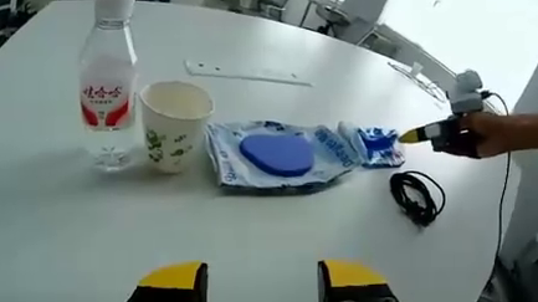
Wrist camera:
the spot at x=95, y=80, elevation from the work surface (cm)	10.7
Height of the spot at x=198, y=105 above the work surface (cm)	6.7
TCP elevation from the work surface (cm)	10.2
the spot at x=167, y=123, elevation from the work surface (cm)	6.9
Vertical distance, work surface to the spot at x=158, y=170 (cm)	0.0
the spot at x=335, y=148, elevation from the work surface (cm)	1.7
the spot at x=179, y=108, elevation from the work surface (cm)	5.5
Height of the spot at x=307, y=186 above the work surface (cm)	0.0
